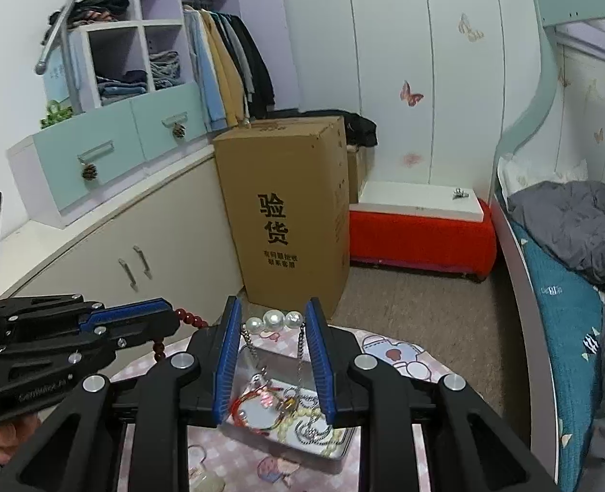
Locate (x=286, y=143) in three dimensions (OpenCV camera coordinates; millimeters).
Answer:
(-50, -338, 938)

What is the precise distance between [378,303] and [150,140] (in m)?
1.216

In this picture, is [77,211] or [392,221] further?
[392,221]

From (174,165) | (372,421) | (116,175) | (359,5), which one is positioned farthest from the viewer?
(359,5)

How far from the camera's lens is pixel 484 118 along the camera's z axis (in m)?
1.227

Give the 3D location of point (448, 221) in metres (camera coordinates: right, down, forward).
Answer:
(0.687, -0.105, 1.274)

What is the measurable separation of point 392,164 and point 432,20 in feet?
2.756

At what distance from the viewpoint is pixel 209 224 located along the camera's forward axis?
113.2 centimetres

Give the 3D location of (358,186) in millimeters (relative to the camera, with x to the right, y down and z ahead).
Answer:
(271, -281, 1395)

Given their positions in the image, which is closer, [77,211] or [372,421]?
[372,421]

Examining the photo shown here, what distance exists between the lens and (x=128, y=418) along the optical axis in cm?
6.1

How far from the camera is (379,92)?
4.461 ft

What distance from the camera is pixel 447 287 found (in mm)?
1412

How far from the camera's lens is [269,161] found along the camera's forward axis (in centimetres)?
100.2

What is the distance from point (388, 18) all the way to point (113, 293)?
165.5 cm

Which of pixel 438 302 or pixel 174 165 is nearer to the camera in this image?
pixel 174 165

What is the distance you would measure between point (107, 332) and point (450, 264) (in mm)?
1513

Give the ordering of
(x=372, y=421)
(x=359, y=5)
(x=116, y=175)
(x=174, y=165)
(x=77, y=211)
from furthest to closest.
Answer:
(x=359, y=5), (x=174, y=165), (x=116, y=175), (x=77, y=211), (x=372, y=421)

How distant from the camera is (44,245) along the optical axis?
0.579m

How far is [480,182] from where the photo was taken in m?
1.420

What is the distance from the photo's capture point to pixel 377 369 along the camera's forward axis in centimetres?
8.0

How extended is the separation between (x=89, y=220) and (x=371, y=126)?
1251mm

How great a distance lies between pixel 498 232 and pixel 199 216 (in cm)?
138.8
